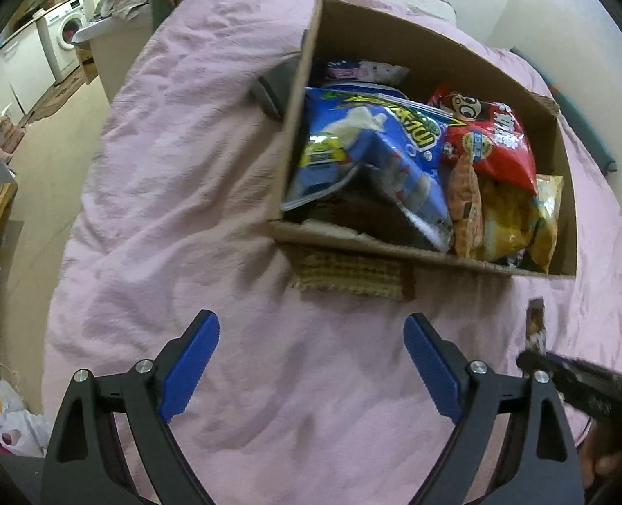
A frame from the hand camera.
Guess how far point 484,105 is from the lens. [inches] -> Roughly 6 inches.
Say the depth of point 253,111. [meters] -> Depth: 0.23 meters.
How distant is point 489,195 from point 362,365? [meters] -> That's roughly 0.17 meters.
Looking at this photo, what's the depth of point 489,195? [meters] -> Estimated at 0.16 meters.
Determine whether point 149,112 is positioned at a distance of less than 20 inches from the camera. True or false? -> true
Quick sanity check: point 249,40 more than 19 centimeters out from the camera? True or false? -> true
